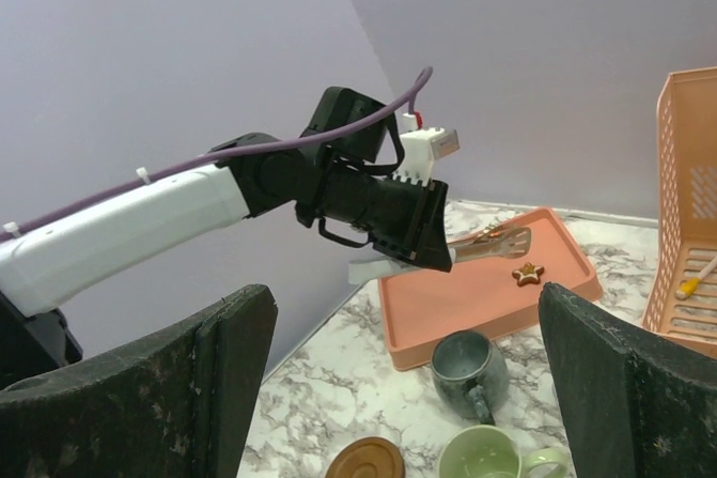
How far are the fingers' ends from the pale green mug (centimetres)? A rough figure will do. 43
